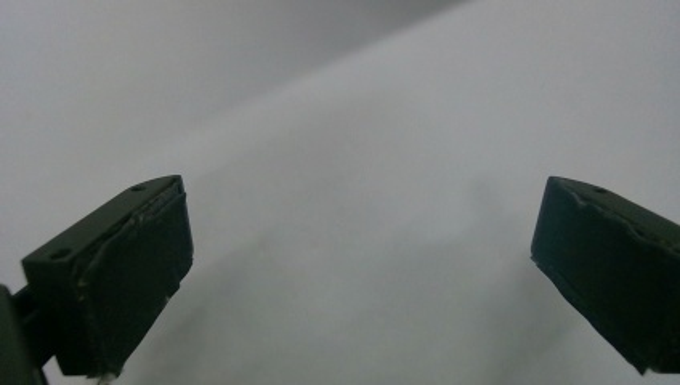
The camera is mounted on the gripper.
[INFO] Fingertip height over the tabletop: 0.02 meters
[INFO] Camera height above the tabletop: 0.11 meters
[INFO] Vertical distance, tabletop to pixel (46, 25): 0.00 meters
